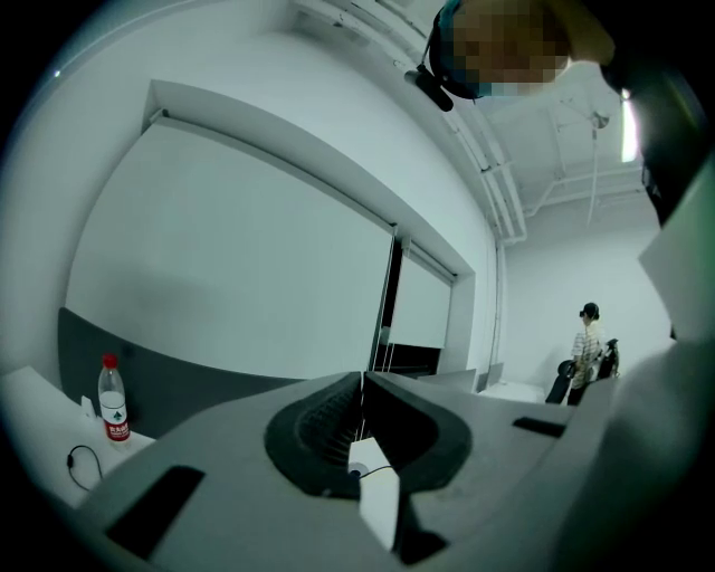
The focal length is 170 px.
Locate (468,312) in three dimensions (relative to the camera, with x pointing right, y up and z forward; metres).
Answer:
(0.871, -0.215, 1.171)

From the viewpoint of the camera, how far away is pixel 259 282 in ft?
1.651

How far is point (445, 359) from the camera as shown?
1.180 meters

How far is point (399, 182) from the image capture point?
0.720 metres

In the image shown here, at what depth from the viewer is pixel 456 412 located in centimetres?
5.2

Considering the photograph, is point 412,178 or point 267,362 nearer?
point 267,362

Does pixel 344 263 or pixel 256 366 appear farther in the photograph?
pixel 344 263

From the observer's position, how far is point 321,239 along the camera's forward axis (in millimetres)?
642

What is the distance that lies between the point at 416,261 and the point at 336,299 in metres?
0.645

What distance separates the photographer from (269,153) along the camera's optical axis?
54.0 centimetres

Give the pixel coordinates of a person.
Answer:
(584, 342)

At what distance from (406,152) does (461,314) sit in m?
1.206

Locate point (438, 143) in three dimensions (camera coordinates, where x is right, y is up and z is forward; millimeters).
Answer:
(716, 1249, 1141)

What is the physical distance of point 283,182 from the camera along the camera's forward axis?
1.838ft

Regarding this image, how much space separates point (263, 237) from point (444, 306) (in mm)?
1274

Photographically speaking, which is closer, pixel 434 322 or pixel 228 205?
pixel 228 205

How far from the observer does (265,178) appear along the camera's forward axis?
0.520 metres

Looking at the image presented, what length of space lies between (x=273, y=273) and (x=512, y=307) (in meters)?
2.652
